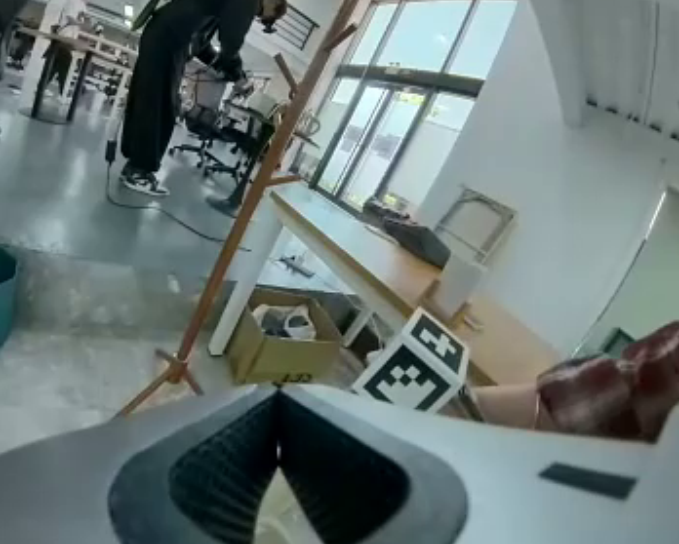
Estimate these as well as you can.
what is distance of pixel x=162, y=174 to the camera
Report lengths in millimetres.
around 1926 millimetres

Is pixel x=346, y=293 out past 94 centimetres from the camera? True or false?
true

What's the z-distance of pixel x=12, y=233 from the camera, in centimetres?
around 60.6 centimetres

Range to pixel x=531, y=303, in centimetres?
around 292.0 centimetres

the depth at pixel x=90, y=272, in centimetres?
around 79.5 centimetres

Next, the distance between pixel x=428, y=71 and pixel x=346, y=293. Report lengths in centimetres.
around 422.5 centimetres

